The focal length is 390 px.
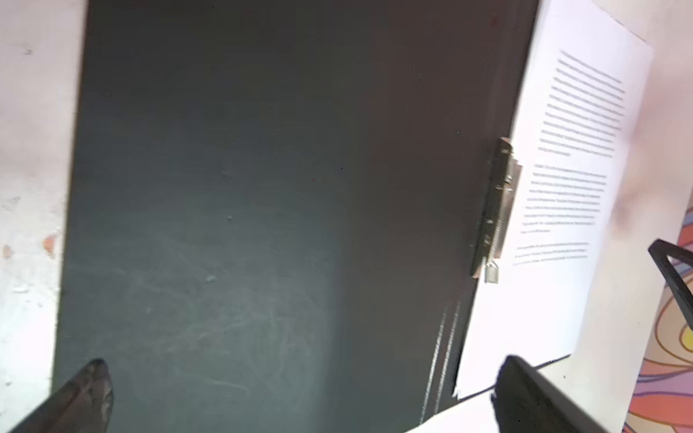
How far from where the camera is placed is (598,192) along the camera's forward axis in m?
0.43

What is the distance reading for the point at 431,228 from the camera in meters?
0.27

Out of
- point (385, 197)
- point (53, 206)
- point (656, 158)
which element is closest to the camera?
point (53, 206)

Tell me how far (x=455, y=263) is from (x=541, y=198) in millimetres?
116

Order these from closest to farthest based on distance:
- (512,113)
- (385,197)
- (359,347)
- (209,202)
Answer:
(209,202), (385,197), (359,347), (512,113)

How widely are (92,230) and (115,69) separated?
5.5 cm

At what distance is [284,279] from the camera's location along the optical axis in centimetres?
19.9

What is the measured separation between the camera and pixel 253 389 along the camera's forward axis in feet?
0.68

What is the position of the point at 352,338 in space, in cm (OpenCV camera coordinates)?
(0.2, 6.7, 24.5)

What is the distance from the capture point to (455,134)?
0.838ft

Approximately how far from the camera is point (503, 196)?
0.31 m

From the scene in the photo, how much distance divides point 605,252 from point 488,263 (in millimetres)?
244

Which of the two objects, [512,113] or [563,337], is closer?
[512,113]

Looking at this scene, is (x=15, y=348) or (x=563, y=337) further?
(x=563, y=337)

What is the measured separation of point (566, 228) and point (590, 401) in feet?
0.95

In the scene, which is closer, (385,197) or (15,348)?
(15,348)

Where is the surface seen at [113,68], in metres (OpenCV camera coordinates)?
(-0.082, -0.048, 0.122)

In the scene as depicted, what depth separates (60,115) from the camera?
4.66 inches

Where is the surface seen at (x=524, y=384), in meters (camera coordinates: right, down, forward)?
(0.036, 0.032, 0.091)

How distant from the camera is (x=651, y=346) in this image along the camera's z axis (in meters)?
0.73

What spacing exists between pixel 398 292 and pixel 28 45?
0.23 metres

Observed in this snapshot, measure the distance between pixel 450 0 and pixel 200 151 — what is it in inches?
6.56

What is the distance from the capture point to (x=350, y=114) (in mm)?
195
